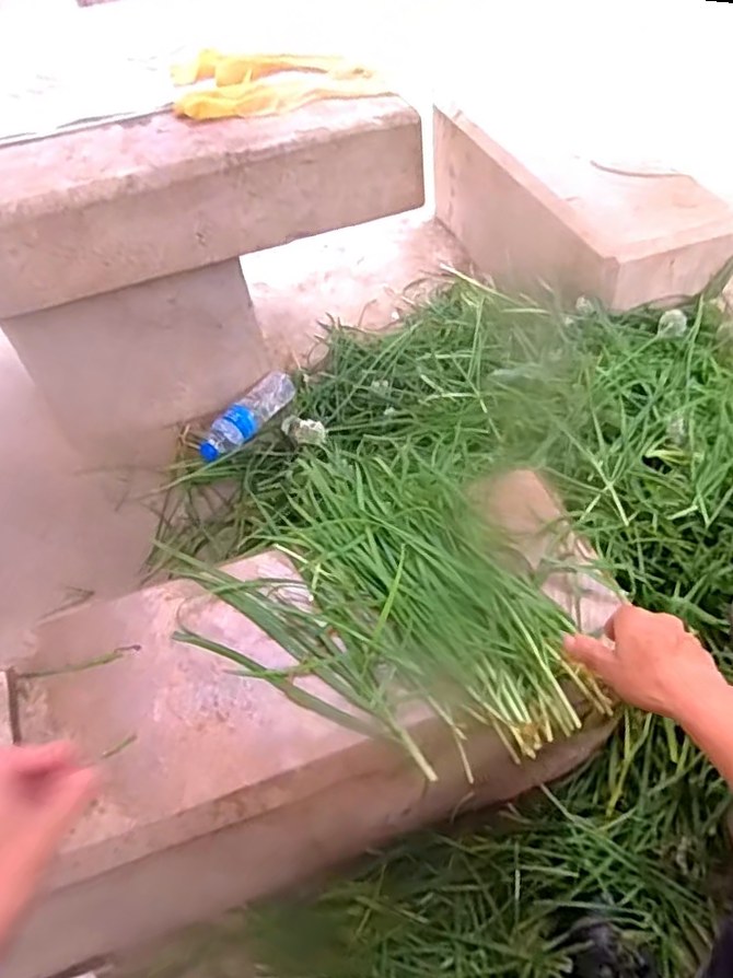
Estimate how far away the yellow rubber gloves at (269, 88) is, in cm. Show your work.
Edges: (174, 84), (391, 85)
Actual span ~ 28.3 cm
Span in pixels = sqrt((391 - 174)**2 + (85 - 84)**2) = 217 px
Focal length ~ 660 px
Depth = focal length * actual span / span in pixels = 660 * 28.3 / 217 = 86.1 cm
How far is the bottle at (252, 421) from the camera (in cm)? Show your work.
Edges: (201, 457), (290, 377)
Actual span ~ 22.2 cm
Span in pixels = sqrt((290 - 201)**2 + (457 - 377)**2) = 120 px
Depth = focal length * actual span / span in pixels = 660 * 22.2 / 120 = 122.1 cm
